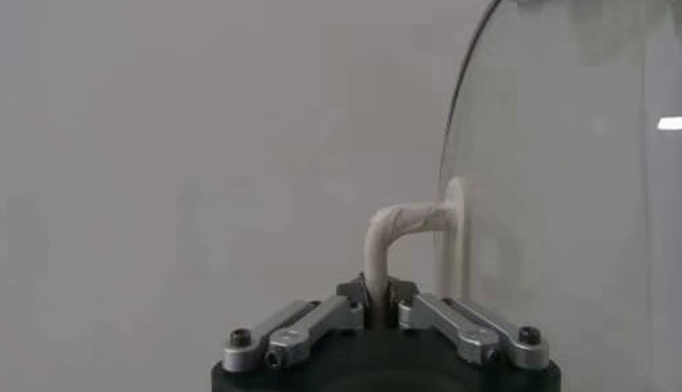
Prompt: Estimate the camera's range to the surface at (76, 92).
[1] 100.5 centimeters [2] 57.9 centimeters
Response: [2] 57.9 centimeters

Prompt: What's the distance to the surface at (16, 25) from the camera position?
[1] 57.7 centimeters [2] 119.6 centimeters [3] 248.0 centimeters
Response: [1] 57.7 centimeters

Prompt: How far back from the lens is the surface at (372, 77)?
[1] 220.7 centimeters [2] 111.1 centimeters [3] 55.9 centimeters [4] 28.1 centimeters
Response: [3] 55.9 centimeters

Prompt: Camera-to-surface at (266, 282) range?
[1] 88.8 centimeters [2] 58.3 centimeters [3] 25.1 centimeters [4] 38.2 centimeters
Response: [2] 58.3 centimeters

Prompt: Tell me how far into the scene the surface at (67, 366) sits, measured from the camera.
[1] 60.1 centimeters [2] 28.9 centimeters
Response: [1] 60.1 centimeters

